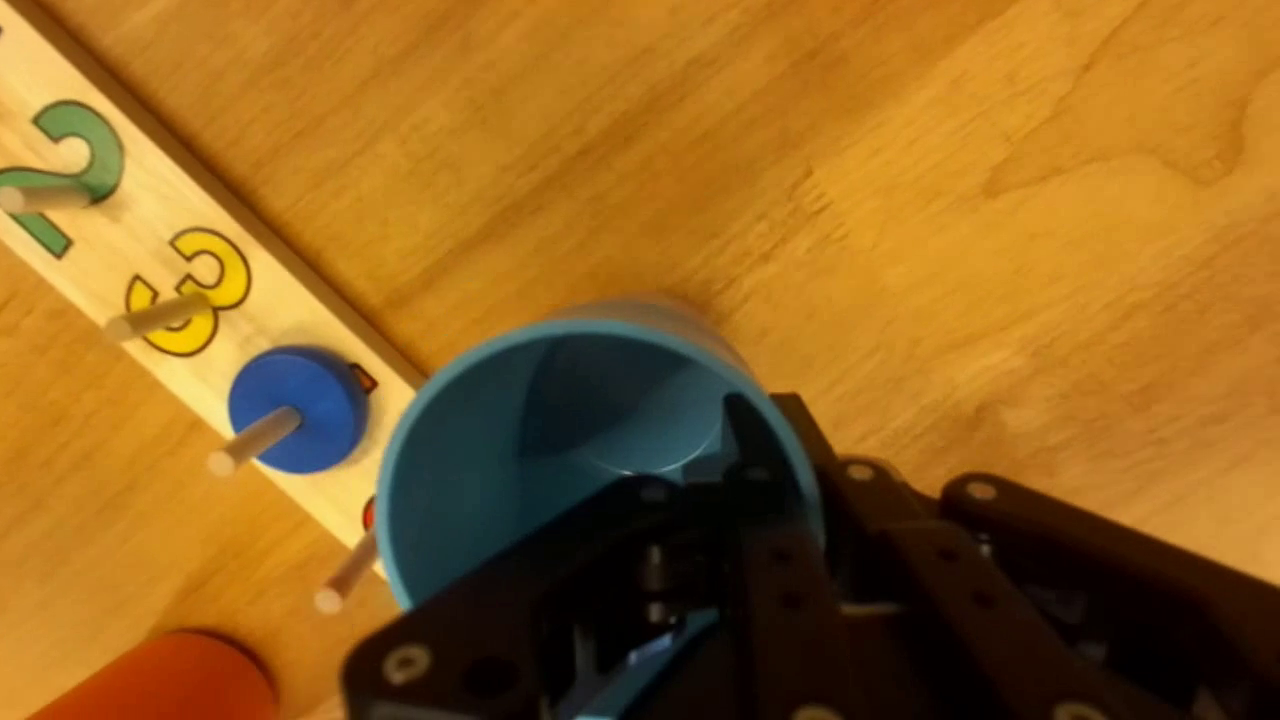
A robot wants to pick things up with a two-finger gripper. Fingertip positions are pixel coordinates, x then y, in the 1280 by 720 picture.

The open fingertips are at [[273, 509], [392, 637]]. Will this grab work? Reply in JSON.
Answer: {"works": false, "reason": "misses"}

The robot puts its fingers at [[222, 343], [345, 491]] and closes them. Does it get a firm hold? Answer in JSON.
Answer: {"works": true}

